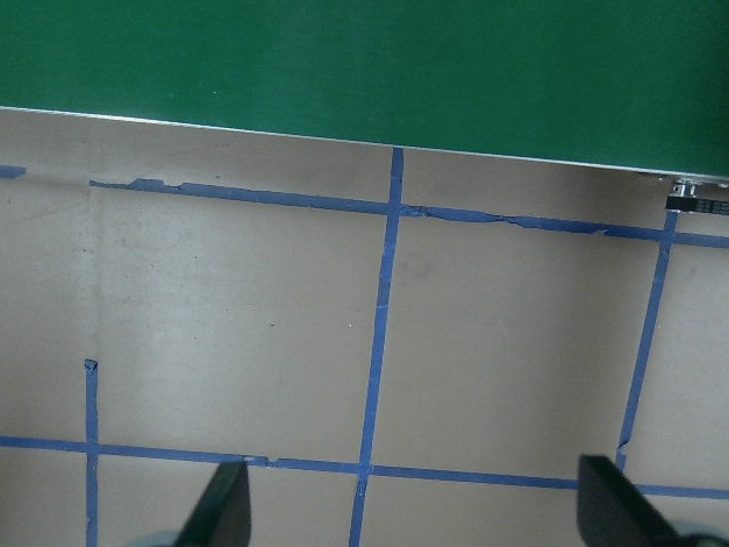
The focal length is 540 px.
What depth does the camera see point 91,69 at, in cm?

35.8 cm from the camera.

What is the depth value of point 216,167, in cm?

Estimated at 44.4 cm.

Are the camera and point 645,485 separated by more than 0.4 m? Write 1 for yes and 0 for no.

1

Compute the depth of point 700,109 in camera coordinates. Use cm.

The camera is 37.3 cm from point 700,109.

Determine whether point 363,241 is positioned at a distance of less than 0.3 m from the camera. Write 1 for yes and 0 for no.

0

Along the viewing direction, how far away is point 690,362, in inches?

Roughly 19.1 in.

